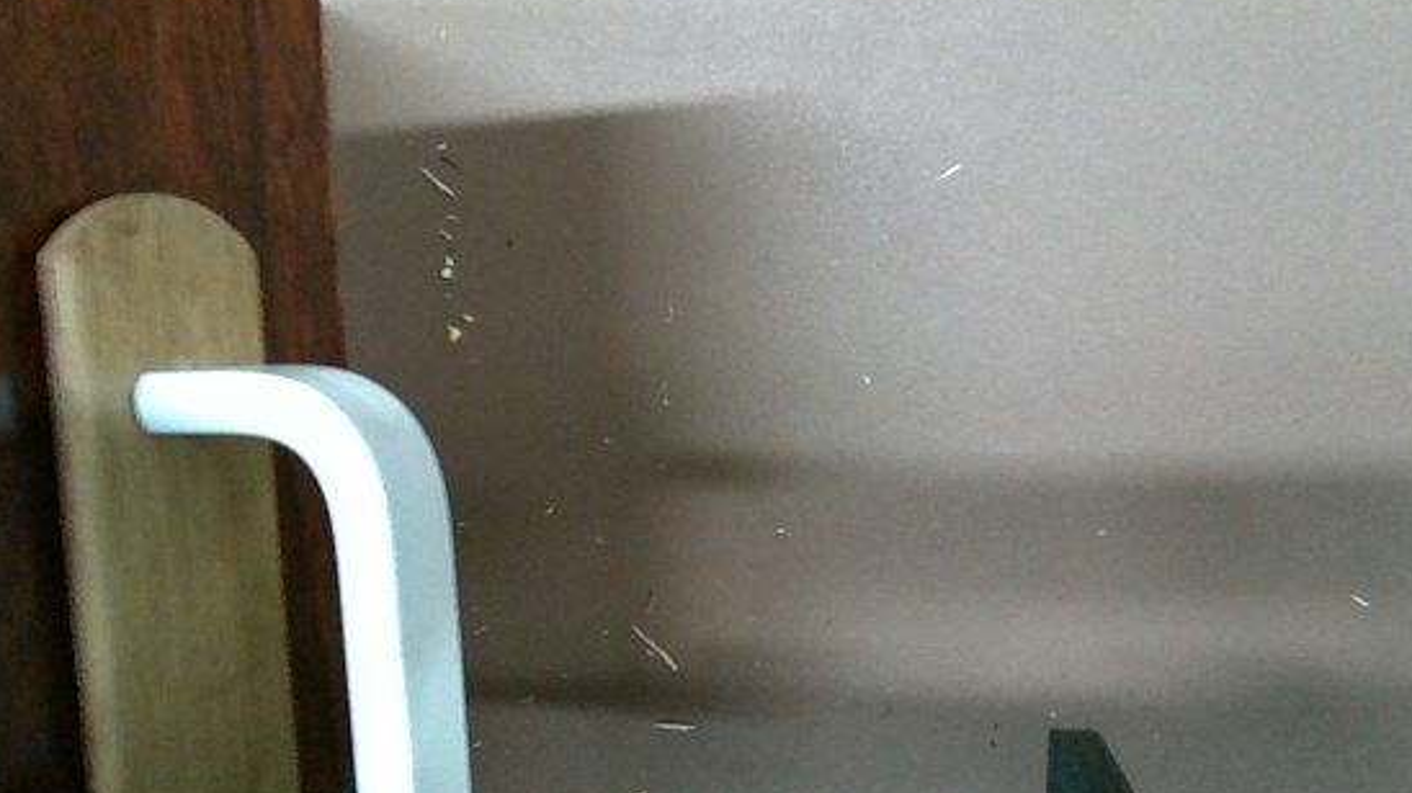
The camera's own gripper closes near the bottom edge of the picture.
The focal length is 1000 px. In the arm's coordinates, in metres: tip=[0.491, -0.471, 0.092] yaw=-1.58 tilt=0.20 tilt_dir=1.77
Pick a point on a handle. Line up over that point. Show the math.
Handle: at (359, 438)
Spot straight below the gripper: (859, 569)
Error right in the picture: about -0.030 m
Error up in the picture: about 0.064 m
Picture right, in the arm's axes = (cos(yaw), sin(yaw)) = (cos(-1.58), sin(-1.58)) = (-0.009, -1.000)
Picture up, in the arm's axes = (-sin(yaw), cos(yaw)) = (1.000, -0.009)
Move = error right * picture right + error up * picture up = -0.030 * (-0.009, -1.000) + 0.064 * (1.000, -0.009) = (0.064, 0.029) m
Goal = tip + move = (0.491, -0.471) + (0.064, 0.029) = (0.555, -0.442) m
Length of the move = sqrt(0.064^2 + 0.029^2) = 0.070 m
Lined up to begin with (within 0.02 m)? 0.070 >= 0.02, so no
